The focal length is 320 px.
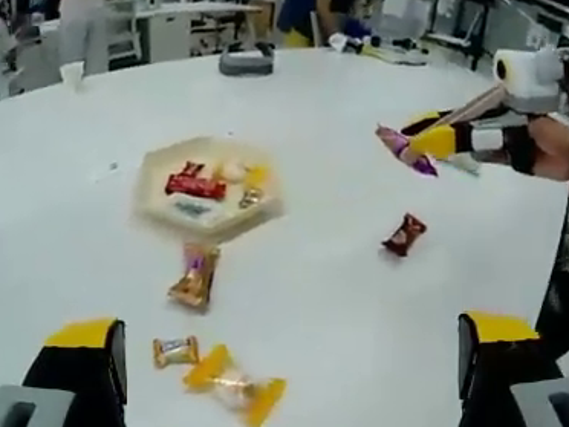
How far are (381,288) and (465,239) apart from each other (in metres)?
0.177

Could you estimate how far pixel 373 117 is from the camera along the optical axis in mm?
732

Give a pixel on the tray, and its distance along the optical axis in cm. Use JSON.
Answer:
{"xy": [155, 196], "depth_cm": 41.4}

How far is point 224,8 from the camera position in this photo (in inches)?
105.09

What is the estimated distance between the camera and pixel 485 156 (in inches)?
11.45

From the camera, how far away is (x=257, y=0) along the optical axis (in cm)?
394.7

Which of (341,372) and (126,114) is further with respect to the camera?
(126,114)

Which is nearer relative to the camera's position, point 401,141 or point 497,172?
point 401,141

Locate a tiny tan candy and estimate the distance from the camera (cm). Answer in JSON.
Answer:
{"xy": [176, 352], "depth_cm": 26.3}

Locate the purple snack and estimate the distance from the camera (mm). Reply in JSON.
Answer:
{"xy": [404, 147], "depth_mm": 310}

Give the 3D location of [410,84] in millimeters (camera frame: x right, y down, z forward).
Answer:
(447, -440, 1013)

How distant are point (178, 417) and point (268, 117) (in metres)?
0.586

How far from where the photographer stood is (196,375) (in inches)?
9.48

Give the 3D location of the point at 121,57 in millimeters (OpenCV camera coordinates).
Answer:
(-1367, -1248, 2213)

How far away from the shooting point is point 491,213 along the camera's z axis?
1.562 feet

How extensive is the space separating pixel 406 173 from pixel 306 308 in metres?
0.336

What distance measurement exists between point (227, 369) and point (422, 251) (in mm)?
284

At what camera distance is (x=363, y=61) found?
1181 millimetres

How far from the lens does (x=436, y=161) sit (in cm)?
59.5

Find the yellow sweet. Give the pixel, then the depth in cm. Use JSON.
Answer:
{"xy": [234, 384], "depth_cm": 23.8}

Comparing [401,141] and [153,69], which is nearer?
[401,141]
